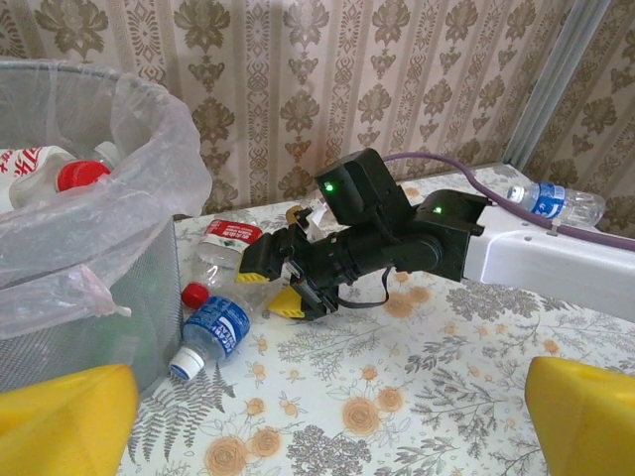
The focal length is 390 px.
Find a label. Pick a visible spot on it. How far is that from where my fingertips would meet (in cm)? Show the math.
Where the fingertips would meet: at (328, 380), depth ≈ 9.4 cm
Label: at (219, 316), depth ≈ 42.8 cm
Ahead = object depth − fingertip depth = 42.8 − 9.4 = 33.4 cm
Right of the fingertips ≈ -11.4 cm
Down from the fingertips ≈ 5.2 cm
Total distance = √(ahead² + right² + down²) = √(33.4² + (-11.4)² + 5.2²) = 35.7 cm
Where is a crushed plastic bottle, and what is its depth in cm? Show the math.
Position in the image: (573, 207)
Edges: (508, 191), (602, 214)
Size in pixels = √((602 − 508)² + (214 − 191)²) = 97 px
True size ≈ 16.8 cm
Depth = focal length × true size / size in pixels = 390 × 16.8 / 97 = 67.5 cm
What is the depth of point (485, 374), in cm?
48.0
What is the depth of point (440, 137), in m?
0.800
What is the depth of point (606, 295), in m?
0.299
